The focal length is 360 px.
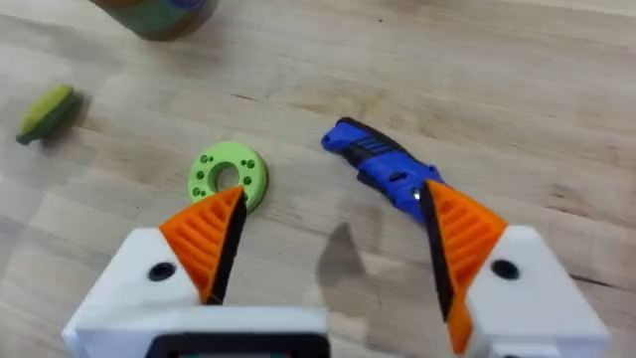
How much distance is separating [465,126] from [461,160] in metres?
0.039

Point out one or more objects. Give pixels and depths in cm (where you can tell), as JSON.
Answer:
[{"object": "blue screwdriver", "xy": [383, 170], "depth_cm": 35.7}, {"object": "brown bucket", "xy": [159, 12]}]

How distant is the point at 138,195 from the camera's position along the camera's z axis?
1.469 feet

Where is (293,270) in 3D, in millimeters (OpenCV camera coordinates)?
(-31, 105, 392)

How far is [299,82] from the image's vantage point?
17.62 inches

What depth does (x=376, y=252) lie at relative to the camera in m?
0.381

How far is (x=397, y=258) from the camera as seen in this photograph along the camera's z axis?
0.376m

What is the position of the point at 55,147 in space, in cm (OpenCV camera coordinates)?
(-36.0, -3.5, 48.8)

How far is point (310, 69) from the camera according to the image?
45.0cm

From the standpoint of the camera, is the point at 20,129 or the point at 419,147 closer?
the point at 419,147

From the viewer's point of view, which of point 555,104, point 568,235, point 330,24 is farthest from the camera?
point 330,24

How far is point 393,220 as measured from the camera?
38.7cm

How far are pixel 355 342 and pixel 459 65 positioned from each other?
0.324 meters

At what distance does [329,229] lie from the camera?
1.299ft

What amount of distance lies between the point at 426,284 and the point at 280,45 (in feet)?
1.098

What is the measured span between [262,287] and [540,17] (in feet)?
1.431

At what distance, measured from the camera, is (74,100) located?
0.496m

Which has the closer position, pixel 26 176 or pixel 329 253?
pixel 329 253
